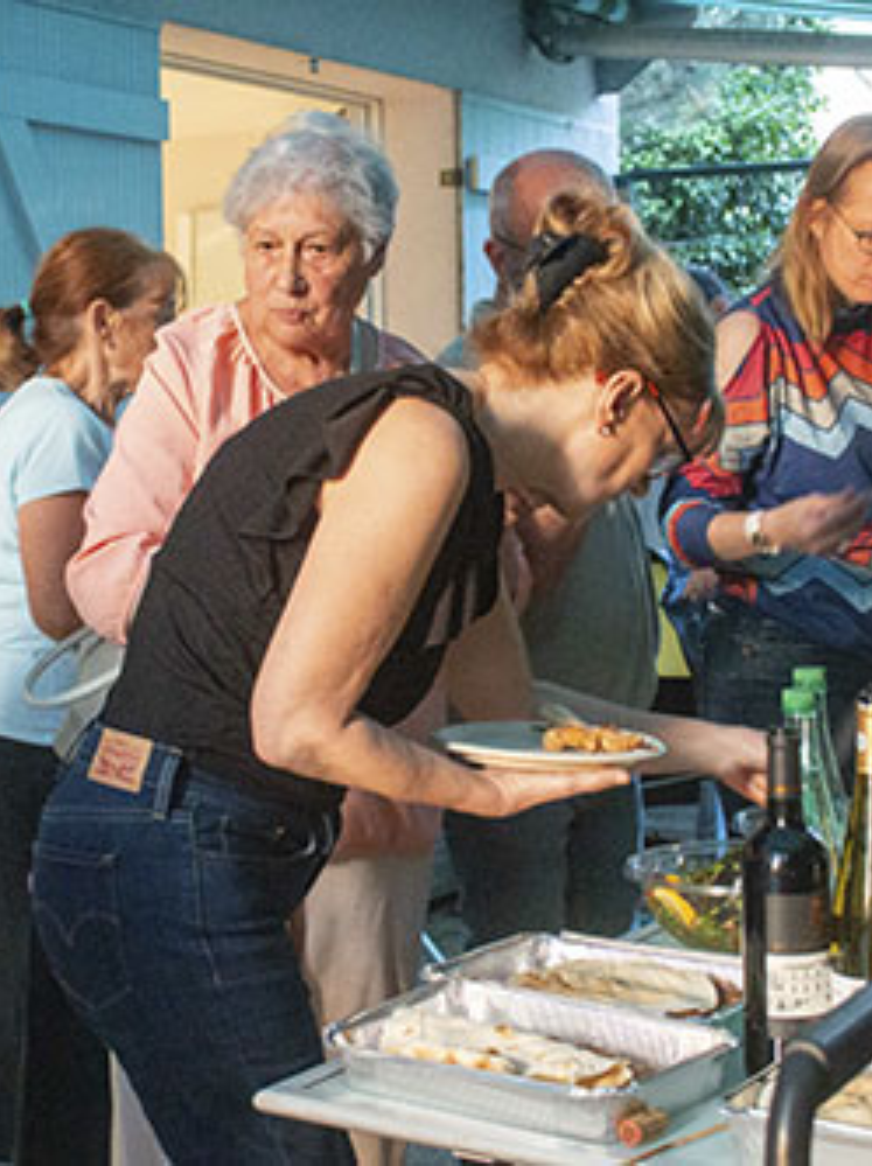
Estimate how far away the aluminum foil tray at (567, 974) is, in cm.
187.3
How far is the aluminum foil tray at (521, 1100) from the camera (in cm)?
158.7
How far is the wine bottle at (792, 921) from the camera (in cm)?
162.7
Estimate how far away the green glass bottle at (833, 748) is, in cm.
207.4
